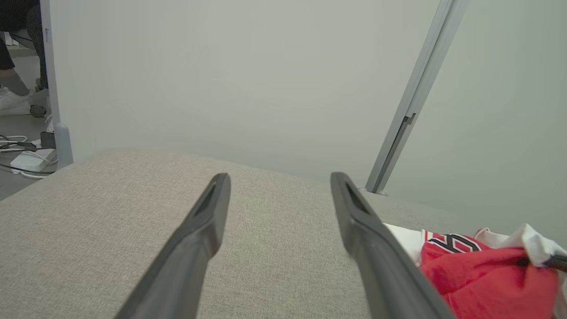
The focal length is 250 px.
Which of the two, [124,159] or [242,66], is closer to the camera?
[124,159]

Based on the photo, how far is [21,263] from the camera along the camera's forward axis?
0.704 ft

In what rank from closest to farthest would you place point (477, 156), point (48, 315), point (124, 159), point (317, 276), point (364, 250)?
point (364, 250) < point (48, 315) < point (317, 276) < point (124, 159) < point (477, 156)

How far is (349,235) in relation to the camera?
0.082 meters

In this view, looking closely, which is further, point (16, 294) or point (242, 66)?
point (242, 66)

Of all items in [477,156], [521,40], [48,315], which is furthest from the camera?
[477,156]

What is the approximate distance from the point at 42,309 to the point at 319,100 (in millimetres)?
659

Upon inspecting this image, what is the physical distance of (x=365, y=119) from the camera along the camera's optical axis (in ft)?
2.376

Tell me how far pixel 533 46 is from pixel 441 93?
0.257m

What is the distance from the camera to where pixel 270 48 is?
659 mm

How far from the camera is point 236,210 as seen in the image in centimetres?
34.1

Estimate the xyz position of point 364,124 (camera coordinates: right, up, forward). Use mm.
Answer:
(233, 101, 729)

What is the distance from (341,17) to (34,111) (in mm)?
1689

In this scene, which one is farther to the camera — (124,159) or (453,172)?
(453,172)

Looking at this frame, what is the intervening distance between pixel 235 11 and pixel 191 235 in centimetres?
68.5

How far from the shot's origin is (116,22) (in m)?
0.644

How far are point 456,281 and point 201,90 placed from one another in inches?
27.28

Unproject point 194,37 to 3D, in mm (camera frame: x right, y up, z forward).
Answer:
(-229, 316, 654)

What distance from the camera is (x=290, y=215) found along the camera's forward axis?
0.356 m

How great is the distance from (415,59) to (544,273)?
60.6cm

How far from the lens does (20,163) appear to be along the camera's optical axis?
2.994 feet

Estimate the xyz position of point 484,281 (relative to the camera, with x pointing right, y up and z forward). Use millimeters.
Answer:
(162, -98, 194)

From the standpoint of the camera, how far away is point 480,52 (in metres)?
0.644
